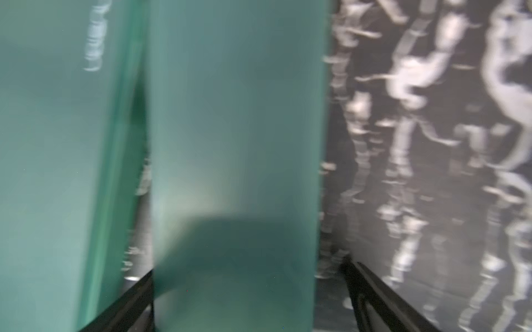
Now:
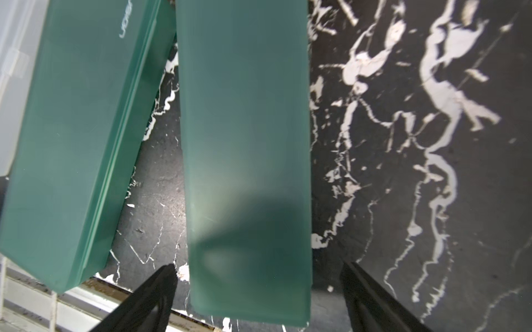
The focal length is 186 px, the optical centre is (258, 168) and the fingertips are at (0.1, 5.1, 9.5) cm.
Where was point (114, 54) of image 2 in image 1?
[87, 95]
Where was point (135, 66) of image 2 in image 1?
[118, 106]
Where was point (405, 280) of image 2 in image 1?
[483, 321]
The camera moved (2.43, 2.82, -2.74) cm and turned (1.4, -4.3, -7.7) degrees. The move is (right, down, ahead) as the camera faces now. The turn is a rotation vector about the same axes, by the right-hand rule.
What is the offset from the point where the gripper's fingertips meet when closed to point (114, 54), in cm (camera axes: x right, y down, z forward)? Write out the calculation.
In image 1: (87, 95)
Lens distortion: small, but non-square pixels can throw off triangulation
Estimated depth ≈ 11.5 cm
Right of the camera ≈ -8.9 cm
Down from the camera ≈ -6.5 cm
Offset = (right, down, depth) - fingertips = (-8.9, -6.5, 11.5) - (0.1, 5.1, 9.5) = (-9.0, -11.6, 2.0) cm
Would the fingertips close on that exact spot? no
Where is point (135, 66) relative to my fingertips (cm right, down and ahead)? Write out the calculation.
In image 1: (118, 106)
Lens distortion: small, but non-square pixels can throw off triangulation
Estimated depth ≈ 11.6 cm
Right of the camera ≈ -7.7 cm
Down from the camera ≈ -5.9 cm
Offset = (right, down, depth) - fingertips = (-7.7, -5.9, 11.6) - (0.1, 5.1, 9.5) = (-7.8, -11.0, 2.1) cm
Would the fingertips close on that exact spot? no
